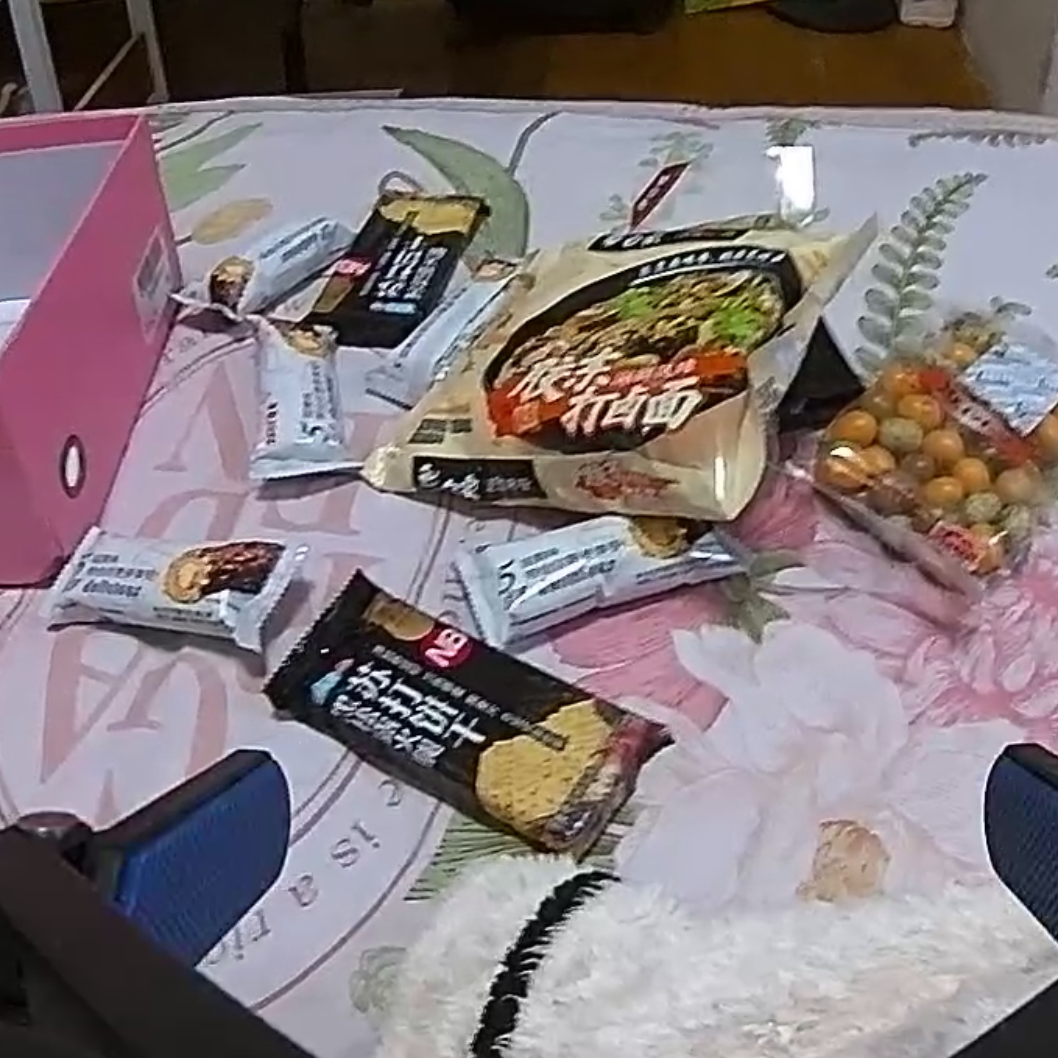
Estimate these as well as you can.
If x runs from the photo's left edge rightward, is the large noodle packet at 634,371's x minus the black cracker pack's x negative?
[1] yes [2] no
2
Numbering the items starting from the image's right edge, which gets number 1, the black cracker pack or the large noodle packet at 634,371?
[1] the black cracker pack [2] the large noodle packet
2
In standard image coordinates, where y grows downward, which of the black cracker pack or the large noodle packet at 634,371 has the smaller y value?
[1] the large noodle packet [2] the black cracker pack
1
